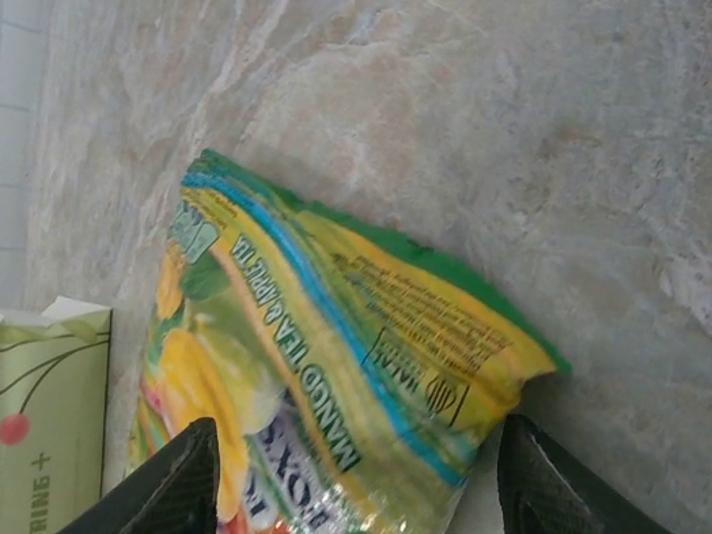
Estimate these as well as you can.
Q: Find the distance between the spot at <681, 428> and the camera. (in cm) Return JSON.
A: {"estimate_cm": 7.9}
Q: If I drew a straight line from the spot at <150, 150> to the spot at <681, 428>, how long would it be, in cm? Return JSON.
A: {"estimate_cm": 23.9}
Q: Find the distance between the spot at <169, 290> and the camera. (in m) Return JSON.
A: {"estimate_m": 0.152}
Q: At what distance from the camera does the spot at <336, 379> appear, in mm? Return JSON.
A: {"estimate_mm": 100}
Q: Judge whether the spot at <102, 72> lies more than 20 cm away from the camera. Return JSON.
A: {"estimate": true}
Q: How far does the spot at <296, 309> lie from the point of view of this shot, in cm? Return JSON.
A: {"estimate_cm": 11.1}
